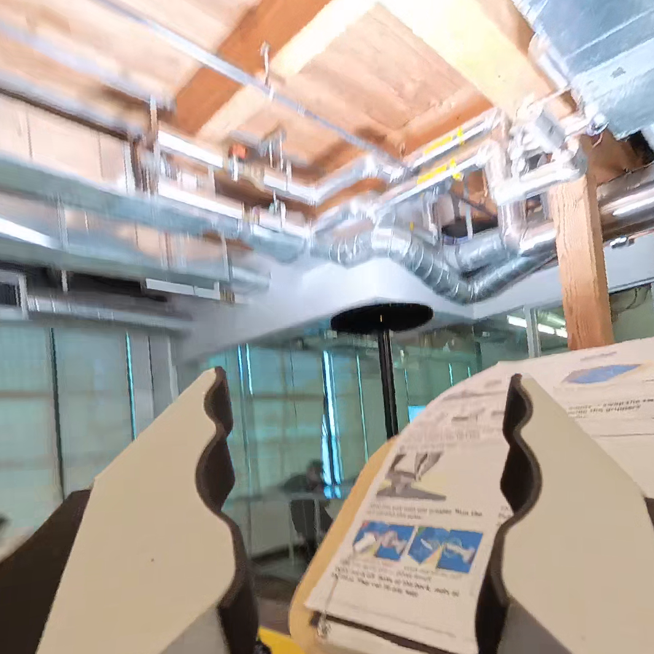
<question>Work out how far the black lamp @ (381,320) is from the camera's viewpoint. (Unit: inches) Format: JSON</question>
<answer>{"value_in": 77.3}</answer>
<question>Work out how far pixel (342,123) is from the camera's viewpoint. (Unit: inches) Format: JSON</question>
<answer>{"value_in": 138.6}</answer>
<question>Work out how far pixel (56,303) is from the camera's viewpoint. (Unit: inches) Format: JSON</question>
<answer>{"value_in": 178.9}</answer>
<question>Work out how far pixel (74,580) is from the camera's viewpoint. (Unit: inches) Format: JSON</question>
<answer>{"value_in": 2.7}</answer>
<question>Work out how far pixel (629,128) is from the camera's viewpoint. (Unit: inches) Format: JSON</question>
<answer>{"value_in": 84.3}</answer>
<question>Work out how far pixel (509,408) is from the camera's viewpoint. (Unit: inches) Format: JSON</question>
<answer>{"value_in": 4.7}</answer>
